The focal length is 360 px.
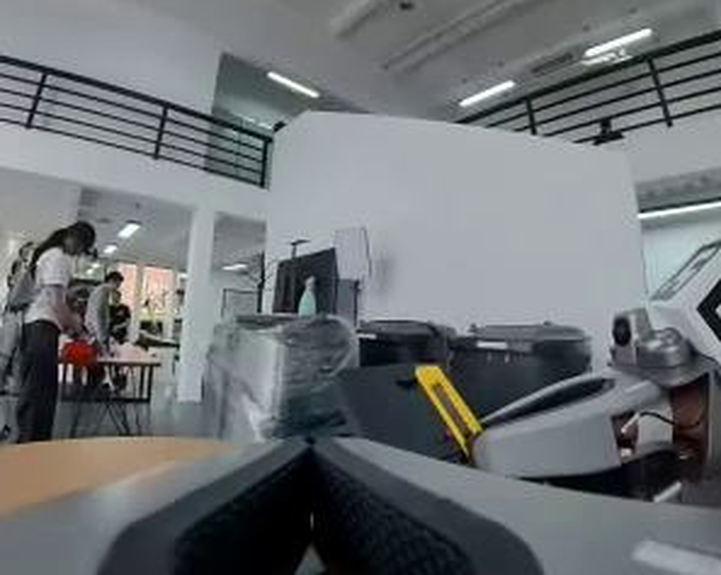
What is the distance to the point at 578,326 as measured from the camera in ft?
6.418

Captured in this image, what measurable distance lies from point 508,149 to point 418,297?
4.014 ft

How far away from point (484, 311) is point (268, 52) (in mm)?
4895

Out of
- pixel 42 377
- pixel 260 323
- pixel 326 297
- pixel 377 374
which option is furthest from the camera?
pixel 326 297

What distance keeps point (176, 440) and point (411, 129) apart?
9.349 feet

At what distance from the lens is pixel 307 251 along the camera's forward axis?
3.767m

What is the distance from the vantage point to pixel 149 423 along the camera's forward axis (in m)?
3.054

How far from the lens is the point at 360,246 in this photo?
2.680 meters

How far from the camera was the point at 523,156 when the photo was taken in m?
2.246

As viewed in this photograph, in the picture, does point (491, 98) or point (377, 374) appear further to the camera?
point (491, 98)

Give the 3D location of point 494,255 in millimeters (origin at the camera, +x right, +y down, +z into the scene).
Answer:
(874, -200, 2356)

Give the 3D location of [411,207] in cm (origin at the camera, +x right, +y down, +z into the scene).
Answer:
(41.0, -63.2, 287.0)

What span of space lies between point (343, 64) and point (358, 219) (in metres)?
4.115

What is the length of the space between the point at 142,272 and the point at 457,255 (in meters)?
6.837

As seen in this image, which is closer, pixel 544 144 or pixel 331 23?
pixel 544 144

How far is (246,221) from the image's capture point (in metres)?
4.561

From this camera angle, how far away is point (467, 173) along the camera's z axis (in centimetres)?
253.6

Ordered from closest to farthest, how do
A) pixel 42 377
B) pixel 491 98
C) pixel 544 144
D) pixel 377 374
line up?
1. pixel 377 374
2. pixel 42 377
3. pixel 544 144
4. pixel 491 98

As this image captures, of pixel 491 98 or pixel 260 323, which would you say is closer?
pixel 260 323

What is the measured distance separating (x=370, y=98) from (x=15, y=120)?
18.052 ft

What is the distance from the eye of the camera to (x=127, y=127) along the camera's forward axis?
11.206 ft

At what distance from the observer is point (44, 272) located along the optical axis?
1.719 m

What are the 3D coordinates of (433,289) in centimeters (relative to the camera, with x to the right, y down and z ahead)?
(53.0, 1.9, 267.1)
